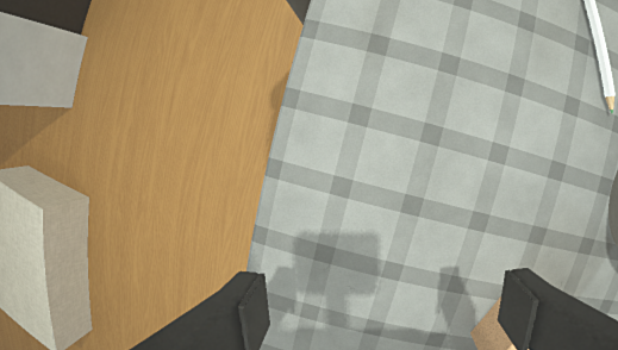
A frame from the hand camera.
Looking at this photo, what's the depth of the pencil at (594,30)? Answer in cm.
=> I'd say 16.7 cm.
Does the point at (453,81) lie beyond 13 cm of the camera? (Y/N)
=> Y
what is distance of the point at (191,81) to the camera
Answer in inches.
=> I'd estimate 44.1 in.
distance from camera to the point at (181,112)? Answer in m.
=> Roughly 1.139 m from the viewpoint.
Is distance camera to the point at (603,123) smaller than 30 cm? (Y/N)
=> Y
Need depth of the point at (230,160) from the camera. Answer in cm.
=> Roughly 112.6 cm.
